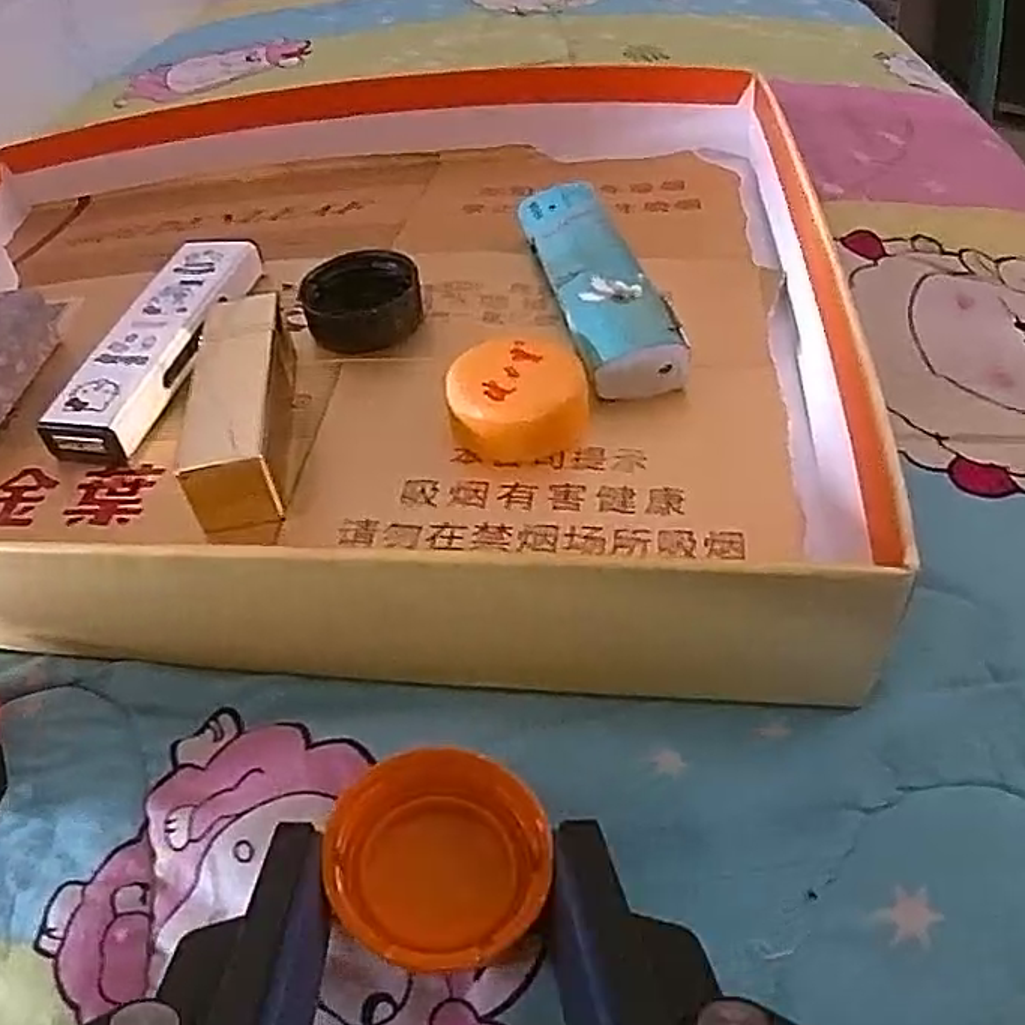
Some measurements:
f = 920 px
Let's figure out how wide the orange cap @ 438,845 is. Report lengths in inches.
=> 1in.
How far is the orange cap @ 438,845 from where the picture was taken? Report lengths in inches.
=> 5in.
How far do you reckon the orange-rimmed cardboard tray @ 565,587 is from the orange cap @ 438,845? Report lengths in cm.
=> 4cm.
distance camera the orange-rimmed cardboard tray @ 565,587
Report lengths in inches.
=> 5in.
